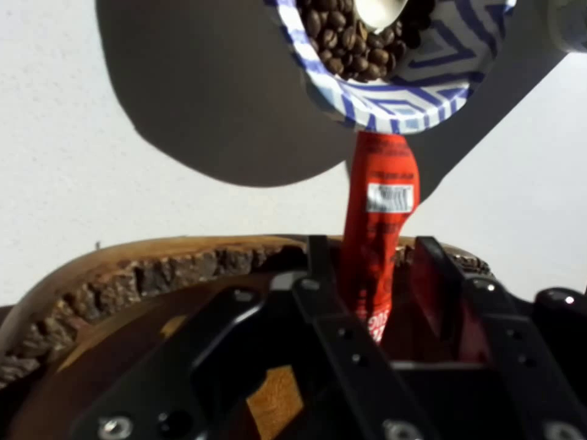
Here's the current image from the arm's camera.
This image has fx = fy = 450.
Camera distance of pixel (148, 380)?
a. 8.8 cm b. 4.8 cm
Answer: a
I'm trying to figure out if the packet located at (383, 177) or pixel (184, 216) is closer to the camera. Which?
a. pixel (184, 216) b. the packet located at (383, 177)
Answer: b
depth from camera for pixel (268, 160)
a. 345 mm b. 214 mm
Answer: b
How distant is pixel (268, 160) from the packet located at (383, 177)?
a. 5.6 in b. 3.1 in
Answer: b
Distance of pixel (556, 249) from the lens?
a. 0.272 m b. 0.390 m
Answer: b
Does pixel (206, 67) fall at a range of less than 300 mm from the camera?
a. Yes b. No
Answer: a
